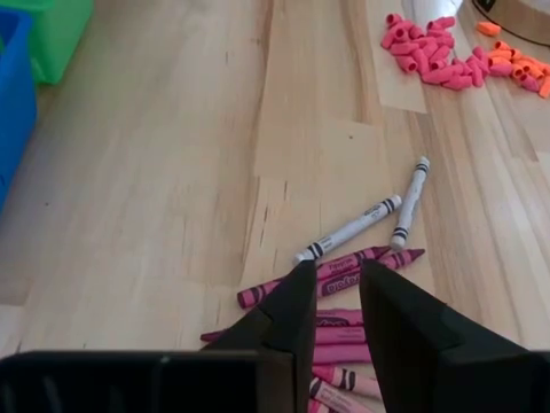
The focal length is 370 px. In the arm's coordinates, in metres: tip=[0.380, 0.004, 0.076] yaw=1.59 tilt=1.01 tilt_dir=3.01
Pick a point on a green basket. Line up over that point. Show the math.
Green basket: pixel (50, 24)
Going straight down, the gripper lands at: (288, 352)
Offset right in the picture ≈ -0.142 m
Offset up in the picture ≈ 0.144 m
Picture right, in the arm's axes = (cos(yaw), sin(yaw)) = (cos(1.59), sin(1.59)) = (-0.019, 1.000)
Picture up, in the arm's axes = (-sin(yaw), cos(yaw)) = (-1.000, -0.019)
Move = offset right × picture right + offset up × picture up = -0.142 × (-0.019, 1.000) + 0.144 × (-1.000, -0.019) = (-0.141, -0.145) m
Target = tip + move = (0.380, 0.004) + (-0.141, -0.145) = (0.239, -0.141) m
Length of the move = √((-0.141)² + (-0.145)²) = 0.202 m
Lined up before moving (within 0.02 m)? 0.202 ≥ 0.02, so no
